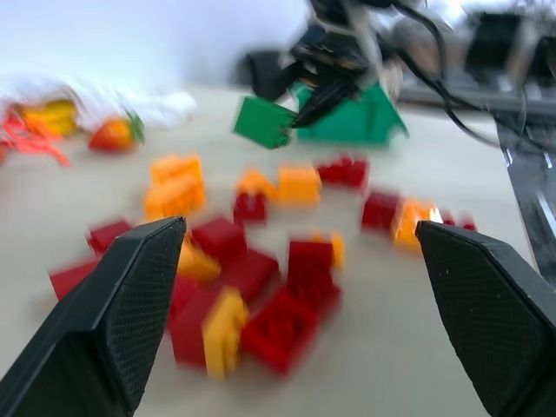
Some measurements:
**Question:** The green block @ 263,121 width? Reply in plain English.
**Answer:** The green block @ 263,121: about 0.056 m.

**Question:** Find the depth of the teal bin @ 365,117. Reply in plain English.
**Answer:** Maybe 0.543 m.

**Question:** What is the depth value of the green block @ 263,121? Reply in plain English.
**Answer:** The depth is 0.336 m.

